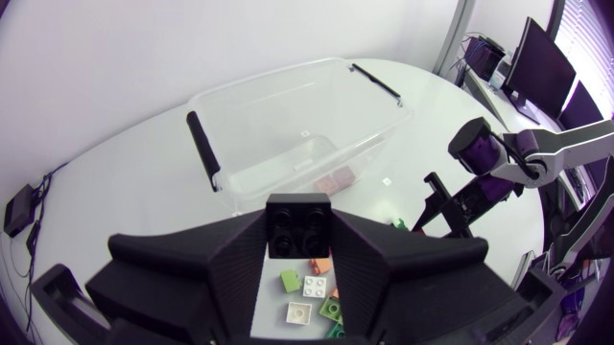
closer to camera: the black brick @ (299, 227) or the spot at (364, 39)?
the black brick @ (299, 227)
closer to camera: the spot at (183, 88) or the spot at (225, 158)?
the spot at (225, 158)
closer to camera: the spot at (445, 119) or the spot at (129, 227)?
the spot at (129, 227)
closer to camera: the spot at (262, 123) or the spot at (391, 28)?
the spot at (262, 123)
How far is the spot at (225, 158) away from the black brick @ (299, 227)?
~29.8 cm
